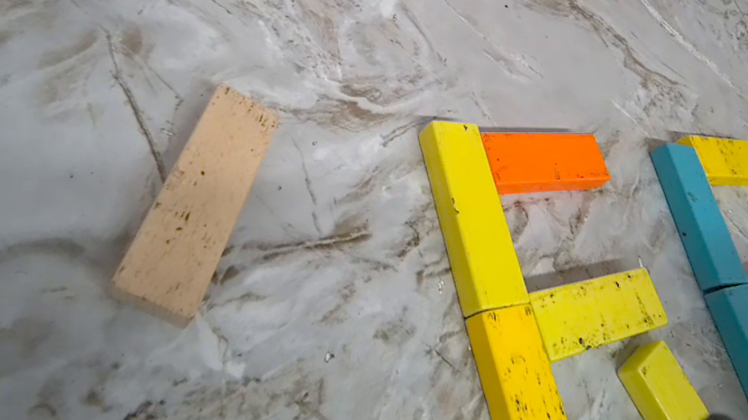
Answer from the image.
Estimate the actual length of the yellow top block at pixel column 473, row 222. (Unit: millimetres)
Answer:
87 mm
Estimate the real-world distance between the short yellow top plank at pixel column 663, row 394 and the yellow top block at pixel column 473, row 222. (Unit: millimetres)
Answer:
123 mm
